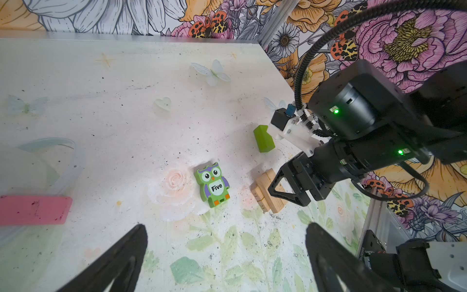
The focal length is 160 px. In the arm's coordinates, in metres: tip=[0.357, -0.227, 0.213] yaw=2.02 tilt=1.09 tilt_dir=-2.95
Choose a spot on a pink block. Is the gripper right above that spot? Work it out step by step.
Pink block: pixel (36, 212)
Spot straight below the gripper: (166, 246)
Gap right in the image ~ -0.155 m
Gap up in the image ~ 0.030 m
Image right, in the arm's axes = (cos(yaw), sin(yaw)) = (cos(2.02), sin(2.02)) = (-0.434, 0.901)
Image up, in the arm's axes = (-sin(yaw), cos(yaw)) = (-0.901, -0.434)
Move = gap right * image right + gap up * image up = -0.155 * (-0.434, 0.901) + 0.030 * (-0.901, -0.434) = (0.040, -0.153) m
Target = tip + move = (0.357, -0.227) + (0.040, -0.153) = (0.397, -0.380) m
Distance to move = sqrt(0.040**2 + (-0.153)**2) = 0.158 m
Lined up (within 0.02 m)? 0.158 >= 0.02, so no
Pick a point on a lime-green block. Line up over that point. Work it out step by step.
Lime-green block: pixel (265, 141)
Spot straight below the gripper: (166, 246)
Gap right in the image ~ 0.192 m
Gap up in the image ~ 0.209 m
Image right, in the arm's axes = (cos(yaw), sin(yaw)) = (cos(2.02), sin(2.02)) = (-0.434, 0.901)
Image up, in the arm's axes = (-sin(yaw), cos(yaw)) = (-0.901, -0.434)
Move = gap right * image right + gap up * image up = 0.192 * (-0.434, 0.901) + 0.209 * (-0.901, -0.434) = (-0.272, 0.082) m
Target = tip + move = (0.357, -0.227) + (-0.272, 0.082) = (0.085, -0.145) m
Distance to move = sqrt((-0.272)**2 + 0.082**2) = 0.284 m
Lined up before moving (within 0.02 m)? 0.284 >= 0.02, so no
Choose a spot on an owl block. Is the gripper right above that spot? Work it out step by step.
Owl block: pixel (213, 183)
Spot straight below the gripper: (166, 246)
Gap right in the image ~ 0.062 m
Gap up in the image ~ 0.094 m
Image right, in the arm's axes = (cos(yaw), sin(yaw)) = (cos(2.02), sin(2.02)) = (-0.434, 0.901)
Image up, in the arm's axes = (-sin(yaw), cos(yaw)) = (-0.901, -0.434)
Move = gap right * image right + gap up * image up = 0.062 * (-0.434, 0.901) + 0.094 * (-0.901, -0.434) = (-0.112, 0.015) m
Target = tip + move = (0.357, -0.227) + (-0.112, 0.015) = (0.245, -0.212) m
Distance to move = sqrt((-0.112)**2 + 0.015**2) = 0.113 m
Lined up (within 0.02 m)? 0.113 >= 0.02, so no
